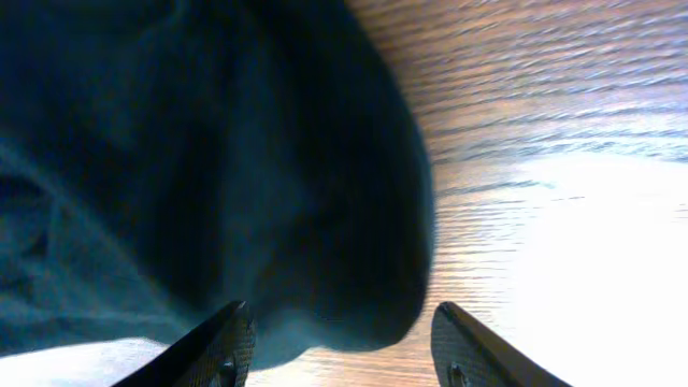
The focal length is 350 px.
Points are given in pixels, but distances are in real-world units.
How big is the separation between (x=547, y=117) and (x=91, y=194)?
6.00 inches

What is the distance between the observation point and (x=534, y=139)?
0.10 meters

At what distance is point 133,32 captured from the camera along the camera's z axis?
0.10 meters

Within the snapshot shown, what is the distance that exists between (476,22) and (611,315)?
0.10 meters

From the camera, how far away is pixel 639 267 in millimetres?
100

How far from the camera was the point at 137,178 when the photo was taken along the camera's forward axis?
0.12 m

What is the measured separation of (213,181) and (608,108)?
0.376 feet

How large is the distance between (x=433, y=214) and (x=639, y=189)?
0.05 m

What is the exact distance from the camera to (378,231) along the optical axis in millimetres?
112

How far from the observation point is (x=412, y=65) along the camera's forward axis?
3.78 inches

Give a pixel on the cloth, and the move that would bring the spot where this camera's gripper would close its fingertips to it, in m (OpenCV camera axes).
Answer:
[215, 161], offset (-0.040, -0.045, 0.017)

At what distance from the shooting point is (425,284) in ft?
0.39

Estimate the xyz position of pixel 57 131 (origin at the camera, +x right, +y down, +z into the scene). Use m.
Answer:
(-0.102, -0.022, 0.124)

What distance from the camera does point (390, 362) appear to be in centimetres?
13.9

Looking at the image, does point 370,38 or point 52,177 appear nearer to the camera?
point 370,38

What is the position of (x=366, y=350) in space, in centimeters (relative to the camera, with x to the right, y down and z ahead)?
(1.0, 6.4, 13.9)

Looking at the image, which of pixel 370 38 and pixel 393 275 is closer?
pixel 370 38

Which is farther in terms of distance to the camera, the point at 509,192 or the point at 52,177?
the point at 52,177
